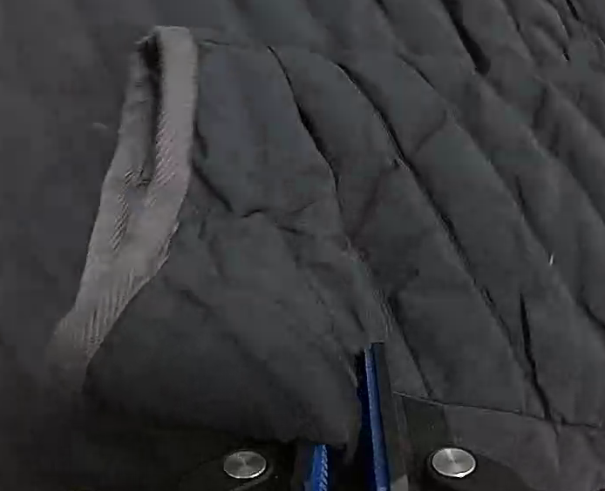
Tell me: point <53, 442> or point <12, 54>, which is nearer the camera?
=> Point <53, 442>.
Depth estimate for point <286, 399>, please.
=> 3.4 in.
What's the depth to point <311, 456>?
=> 3.3 in.
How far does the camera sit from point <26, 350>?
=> 3.9 in.
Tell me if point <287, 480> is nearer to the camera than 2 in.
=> No.
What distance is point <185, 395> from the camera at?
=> 3.5 in.
